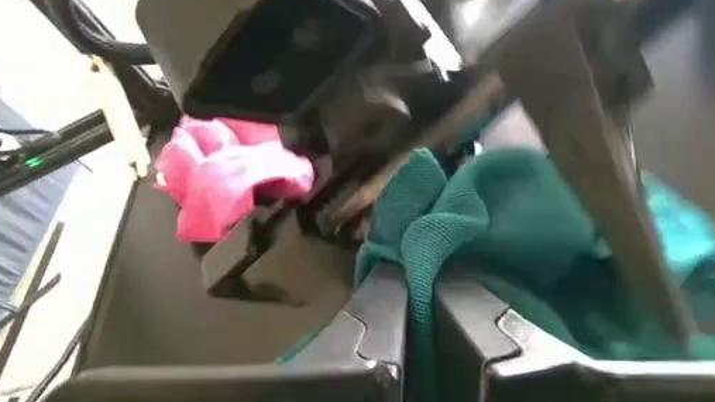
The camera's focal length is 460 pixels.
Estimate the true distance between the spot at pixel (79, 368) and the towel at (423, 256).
365 millimeters
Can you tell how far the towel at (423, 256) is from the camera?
91 millimeters
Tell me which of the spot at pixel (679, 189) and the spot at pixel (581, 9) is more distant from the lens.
The spot at pixel (679, 189)
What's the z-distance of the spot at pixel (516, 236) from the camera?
99 millimeters
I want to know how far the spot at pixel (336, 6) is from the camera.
109 millimeters
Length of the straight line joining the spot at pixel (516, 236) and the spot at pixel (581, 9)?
50 millimeters
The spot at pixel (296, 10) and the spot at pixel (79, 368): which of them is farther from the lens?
The spot at pixel (79, 368)
